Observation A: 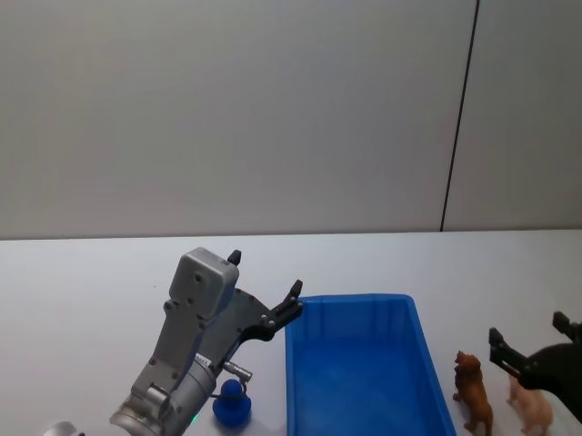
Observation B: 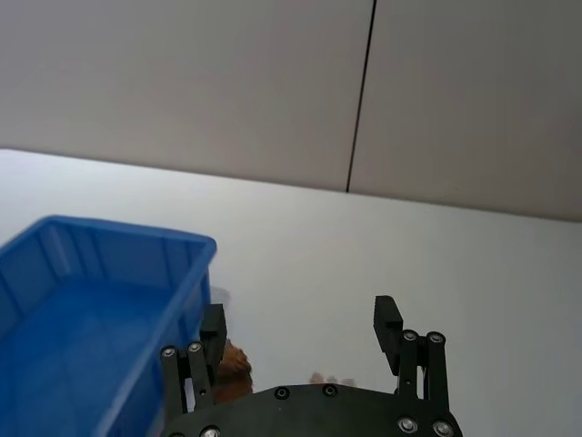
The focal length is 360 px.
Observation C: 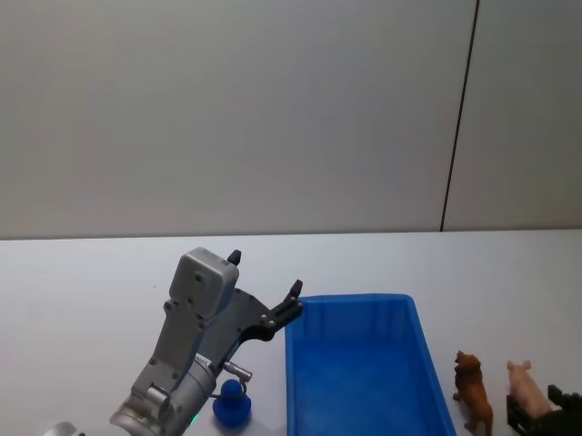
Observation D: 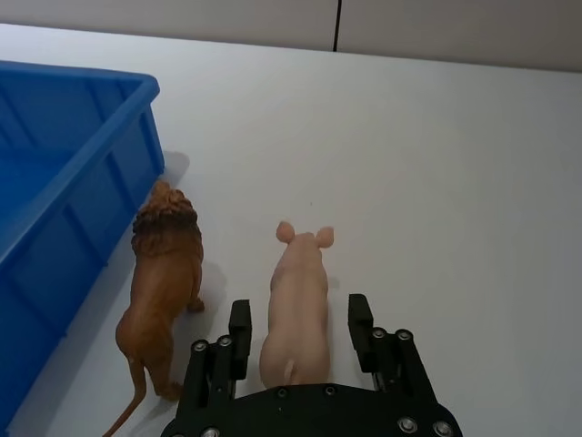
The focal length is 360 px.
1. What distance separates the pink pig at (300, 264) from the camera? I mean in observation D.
About 17.6 cm
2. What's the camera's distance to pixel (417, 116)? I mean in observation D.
About 36.3 cm
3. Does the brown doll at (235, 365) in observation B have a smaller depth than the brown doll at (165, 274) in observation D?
Nope
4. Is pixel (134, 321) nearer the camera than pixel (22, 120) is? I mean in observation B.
Yep
